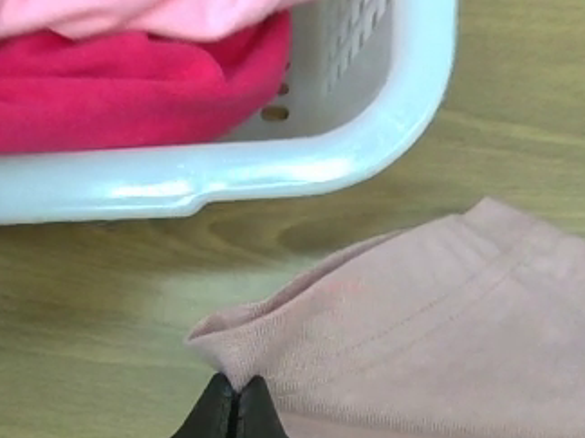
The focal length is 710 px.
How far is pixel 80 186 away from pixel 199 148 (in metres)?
0.031

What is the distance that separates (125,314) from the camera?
27.6 cm

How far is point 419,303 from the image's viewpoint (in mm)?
244

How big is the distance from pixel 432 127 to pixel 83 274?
148mm

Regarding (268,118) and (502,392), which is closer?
(502,392)

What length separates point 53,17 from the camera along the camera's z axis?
0.176 m

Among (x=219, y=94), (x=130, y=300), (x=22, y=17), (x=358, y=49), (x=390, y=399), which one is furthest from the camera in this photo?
(x=130, y=300)

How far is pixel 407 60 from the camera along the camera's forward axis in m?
0.175

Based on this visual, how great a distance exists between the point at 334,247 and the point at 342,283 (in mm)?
46

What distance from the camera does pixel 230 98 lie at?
19.6 centimetres

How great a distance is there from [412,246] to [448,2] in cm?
9.5

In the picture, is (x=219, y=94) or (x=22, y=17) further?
(x=219, y=94)

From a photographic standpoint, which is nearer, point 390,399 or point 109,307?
point 390,399

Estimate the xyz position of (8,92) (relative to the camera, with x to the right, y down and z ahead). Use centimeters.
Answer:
(-6.9, -3.0, 17.4)

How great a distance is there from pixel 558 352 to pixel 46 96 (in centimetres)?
18.8

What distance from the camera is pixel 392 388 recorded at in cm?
24.1

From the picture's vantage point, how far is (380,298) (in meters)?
0.240

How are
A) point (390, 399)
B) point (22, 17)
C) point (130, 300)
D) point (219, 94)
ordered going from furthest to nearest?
point (130, 300) > point (390, 399) > point (219, 94) > point (22, 17)

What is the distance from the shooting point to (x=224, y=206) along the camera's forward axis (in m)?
0.280

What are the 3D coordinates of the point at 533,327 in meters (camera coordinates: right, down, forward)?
(0.085, 0.039, 0.250)

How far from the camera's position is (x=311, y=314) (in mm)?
219

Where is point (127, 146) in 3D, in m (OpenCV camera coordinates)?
(-0.042, -0.018, 0.183)
